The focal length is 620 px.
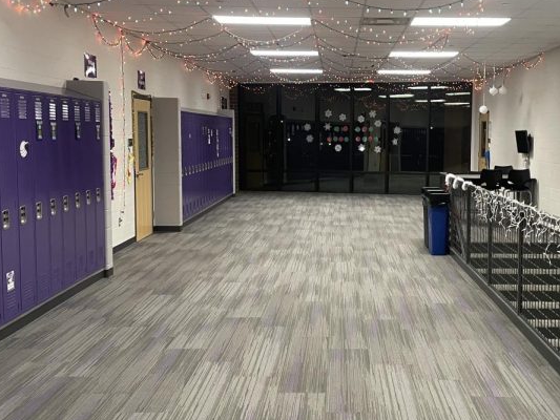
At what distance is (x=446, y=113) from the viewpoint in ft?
54.4

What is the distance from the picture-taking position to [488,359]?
435cm

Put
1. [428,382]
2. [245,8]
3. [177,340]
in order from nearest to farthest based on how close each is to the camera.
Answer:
[428,382]
[177,340]
[245,8]

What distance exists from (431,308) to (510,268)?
128 cm

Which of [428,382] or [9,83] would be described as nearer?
[428,382]

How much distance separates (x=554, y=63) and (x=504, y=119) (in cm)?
320

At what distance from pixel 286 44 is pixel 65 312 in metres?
5.34

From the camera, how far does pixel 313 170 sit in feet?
56.1

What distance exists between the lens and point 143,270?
24.8 feet

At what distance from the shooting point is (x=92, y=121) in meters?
6.78

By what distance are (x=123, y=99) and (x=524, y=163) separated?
711cm

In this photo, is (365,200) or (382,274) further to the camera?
(365,200)

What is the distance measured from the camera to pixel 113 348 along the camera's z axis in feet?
15.8

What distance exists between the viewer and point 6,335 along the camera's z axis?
5.15 m

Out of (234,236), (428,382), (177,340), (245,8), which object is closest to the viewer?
(428,382)

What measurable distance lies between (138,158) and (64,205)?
358 centimetres

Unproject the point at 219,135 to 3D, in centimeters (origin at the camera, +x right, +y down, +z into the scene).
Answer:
(-132, -164, 1392)

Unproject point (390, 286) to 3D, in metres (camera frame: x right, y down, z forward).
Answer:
(1.18, 0.81, 6.55)

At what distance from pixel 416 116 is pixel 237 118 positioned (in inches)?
191

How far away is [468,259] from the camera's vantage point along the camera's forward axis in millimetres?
7203

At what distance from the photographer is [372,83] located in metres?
16.5

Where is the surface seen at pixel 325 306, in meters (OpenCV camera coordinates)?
(0.43, 0.90, 5.80)

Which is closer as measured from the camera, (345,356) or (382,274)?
(345,356)
